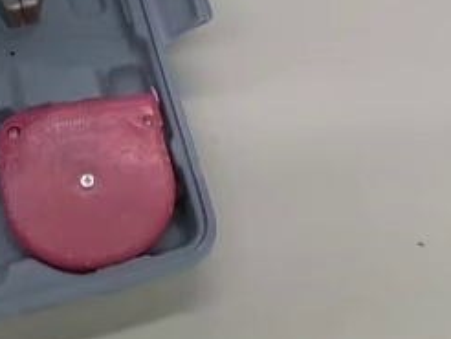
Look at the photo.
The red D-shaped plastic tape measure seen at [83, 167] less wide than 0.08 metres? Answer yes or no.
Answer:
yes
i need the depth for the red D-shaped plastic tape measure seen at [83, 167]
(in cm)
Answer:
23.1 centimetres or so.
